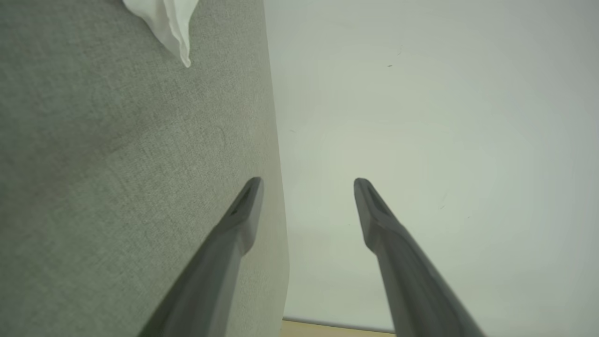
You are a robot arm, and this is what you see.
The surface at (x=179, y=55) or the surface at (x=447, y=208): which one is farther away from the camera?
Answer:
The surface at (x=447, y=208)
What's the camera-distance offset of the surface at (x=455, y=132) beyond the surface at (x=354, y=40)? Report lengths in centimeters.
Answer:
About 8.9 centimetres
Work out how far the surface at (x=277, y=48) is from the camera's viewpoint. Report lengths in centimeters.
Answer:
About 54.3 centimetres
